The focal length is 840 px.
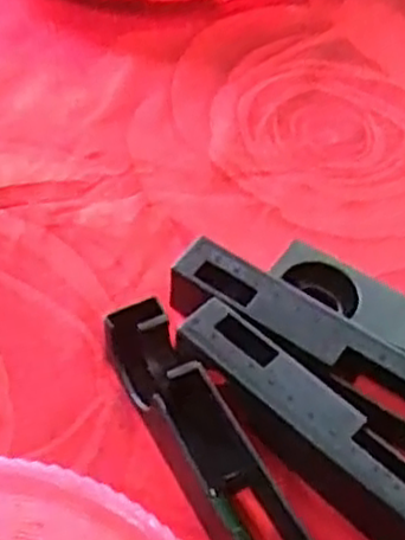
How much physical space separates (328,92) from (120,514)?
294 mm

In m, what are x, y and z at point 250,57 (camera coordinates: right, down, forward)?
(0.028, -0.124, 0.495)

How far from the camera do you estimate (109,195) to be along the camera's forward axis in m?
0.411

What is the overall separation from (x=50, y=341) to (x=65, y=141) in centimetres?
11.9

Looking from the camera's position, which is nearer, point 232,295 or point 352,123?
point 232,295

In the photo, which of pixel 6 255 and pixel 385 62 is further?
pixel 385 62

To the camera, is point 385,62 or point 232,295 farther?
point 385,62

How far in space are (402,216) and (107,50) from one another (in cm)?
19.2

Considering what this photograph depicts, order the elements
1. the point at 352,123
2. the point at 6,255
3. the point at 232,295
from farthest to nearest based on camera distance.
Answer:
the point at 352,123 → the point at 6,255 → the point at 232,295

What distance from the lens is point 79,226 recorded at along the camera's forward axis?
402 millimetres

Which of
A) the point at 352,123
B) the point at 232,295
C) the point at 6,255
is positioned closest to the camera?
the point at 232,295

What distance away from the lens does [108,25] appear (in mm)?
494

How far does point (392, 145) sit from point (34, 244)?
0.652 ft

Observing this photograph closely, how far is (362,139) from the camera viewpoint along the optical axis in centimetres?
45.5

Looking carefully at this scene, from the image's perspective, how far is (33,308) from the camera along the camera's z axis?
0.367 m

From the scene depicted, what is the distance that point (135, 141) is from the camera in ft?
1.431

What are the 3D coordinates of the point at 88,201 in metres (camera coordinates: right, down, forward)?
(-0.056, -0.033, 0.411)

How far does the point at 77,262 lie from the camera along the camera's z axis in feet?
1.272

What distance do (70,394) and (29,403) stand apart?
0.017 metres

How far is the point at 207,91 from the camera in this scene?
18.55 inches

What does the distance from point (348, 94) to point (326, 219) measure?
0.097m

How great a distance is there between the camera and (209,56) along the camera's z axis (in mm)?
492

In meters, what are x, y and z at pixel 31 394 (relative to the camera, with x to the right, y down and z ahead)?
(-0.070, 0.051, 0.343)
